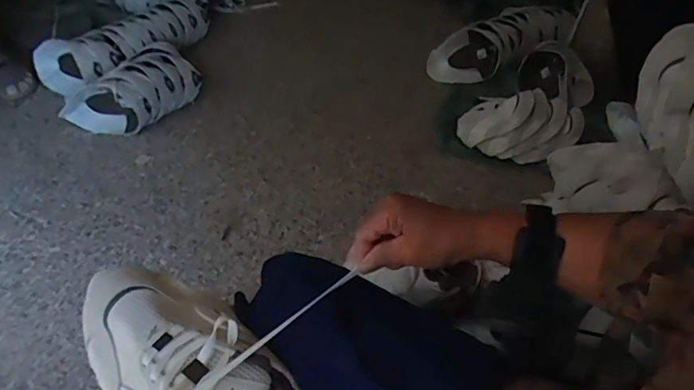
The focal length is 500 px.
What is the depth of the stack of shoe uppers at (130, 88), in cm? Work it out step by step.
Opposite edges: (82, 128), (188, 61)
Actual size: about 33.0 cm
Apparent size = sqrt((188 - 82)^2 + (128 - 61)^2) = 125 px
Depth = focal length * actual size / apparent size = 500 * 33.0 / 125 = 132.0 cm
